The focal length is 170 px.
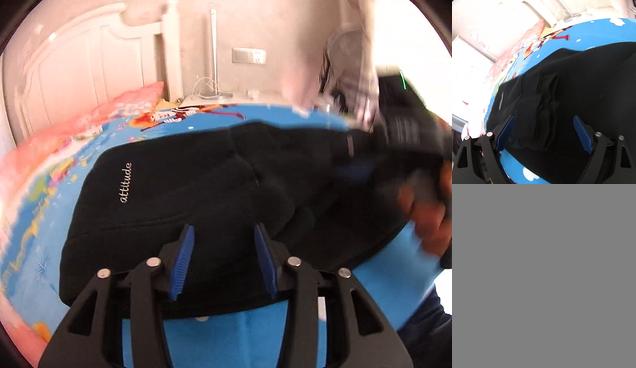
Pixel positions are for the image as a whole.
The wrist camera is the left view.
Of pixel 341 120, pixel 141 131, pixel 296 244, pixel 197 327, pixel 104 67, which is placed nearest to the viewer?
pixel 197 327

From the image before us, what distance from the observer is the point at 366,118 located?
44.9 centimetres

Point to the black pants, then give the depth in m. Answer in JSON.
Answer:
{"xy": [181, 203], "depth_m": 0.156}

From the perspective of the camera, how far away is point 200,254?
0.119 m

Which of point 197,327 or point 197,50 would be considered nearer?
point 197,327

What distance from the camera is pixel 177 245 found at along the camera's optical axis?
0.302 feet

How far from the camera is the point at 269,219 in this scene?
0.140 m

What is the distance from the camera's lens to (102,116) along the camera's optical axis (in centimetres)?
47.2

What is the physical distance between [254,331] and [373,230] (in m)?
0.145

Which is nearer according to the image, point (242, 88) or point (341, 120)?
point (341, 120)

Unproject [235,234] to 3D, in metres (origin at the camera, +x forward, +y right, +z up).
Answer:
(0.130, 0.008, -0.036)

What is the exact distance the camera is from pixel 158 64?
630mm

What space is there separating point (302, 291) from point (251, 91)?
0.758 meters

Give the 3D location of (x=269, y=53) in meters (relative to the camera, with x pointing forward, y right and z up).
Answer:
(0.668, 0.221, 0.665)

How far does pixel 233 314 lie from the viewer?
0.100 meters

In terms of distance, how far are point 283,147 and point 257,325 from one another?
20.2 cm

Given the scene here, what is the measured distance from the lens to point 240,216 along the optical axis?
0.141 m

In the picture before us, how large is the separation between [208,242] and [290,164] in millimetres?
126
